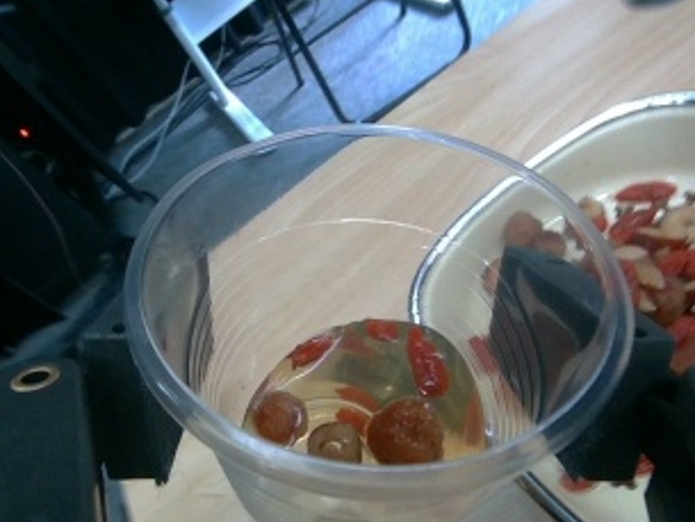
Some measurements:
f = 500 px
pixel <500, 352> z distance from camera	11.3 cm
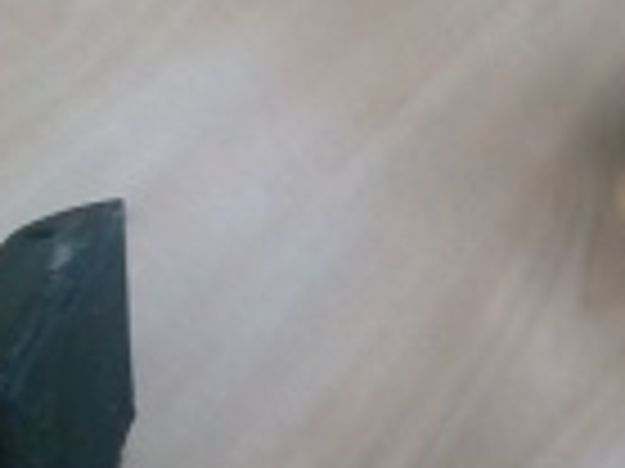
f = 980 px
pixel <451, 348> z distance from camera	17.9 cm
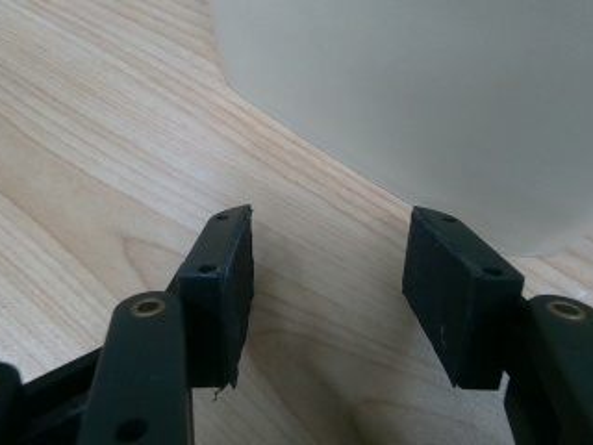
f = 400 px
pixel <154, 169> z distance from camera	12.7 cm
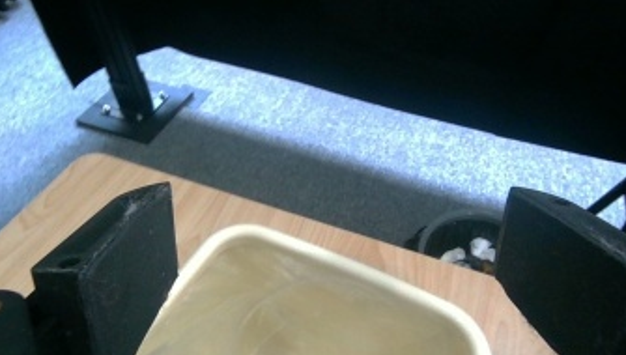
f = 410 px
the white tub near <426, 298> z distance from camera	20.3 cm
